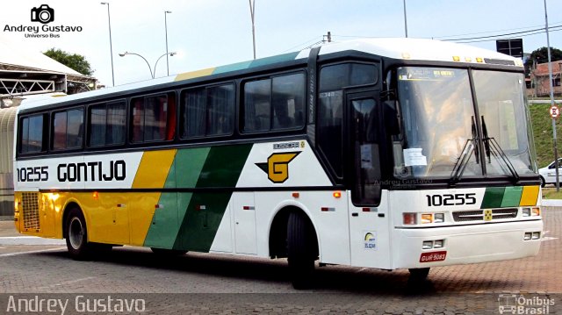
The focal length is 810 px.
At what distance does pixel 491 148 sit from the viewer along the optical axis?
10.5m

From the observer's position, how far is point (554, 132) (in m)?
36.0

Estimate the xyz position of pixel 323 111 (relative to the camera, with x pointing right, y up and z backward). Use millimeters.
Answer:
(587, 629, -11156)

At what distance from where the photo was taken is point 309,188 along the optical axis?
11312mm

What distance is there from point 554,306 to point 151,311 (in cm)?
479

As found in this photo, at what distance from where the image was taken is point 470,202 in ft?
33.3

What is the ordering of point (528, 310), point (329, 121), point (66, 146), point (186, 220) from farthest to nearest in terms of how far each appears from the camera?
point (66, 146) > point (186, 220) > point (329, 121) > point (528, 310)

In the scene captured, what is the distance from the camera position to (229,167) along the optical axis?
42.3 ft

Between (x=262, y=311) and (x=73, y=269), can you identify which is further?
(x=73, y=269)

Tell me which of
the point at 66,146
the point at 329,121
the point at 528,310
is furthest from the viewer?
the point at 66,146

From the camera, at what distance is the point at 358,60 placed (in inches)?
419

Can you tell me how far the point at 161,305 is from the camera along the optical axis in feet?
34.5

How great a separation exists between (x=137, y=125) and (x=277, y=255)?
4.52m

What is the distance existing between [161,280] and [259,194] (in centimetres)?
255

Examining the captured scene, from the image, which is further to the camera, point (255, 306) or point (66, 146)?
point (66, 146)

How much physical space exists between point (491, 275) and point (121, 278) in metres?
6.16

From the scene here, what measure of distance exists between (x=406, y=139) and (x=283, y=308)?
257cm

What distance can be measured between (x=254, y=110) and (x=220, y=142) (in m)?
0.95

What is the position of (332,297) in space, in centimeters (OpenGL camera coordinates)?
(67, -184, -1060)

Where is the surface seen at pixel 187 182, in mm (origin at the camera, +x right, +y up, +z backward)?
(-1599, -435, -13852)

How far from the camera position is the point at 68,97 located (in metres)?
17.8

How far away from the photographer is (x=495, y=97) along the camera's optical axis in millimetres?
10789

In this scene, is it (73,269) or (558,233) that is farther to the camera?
(558,233)
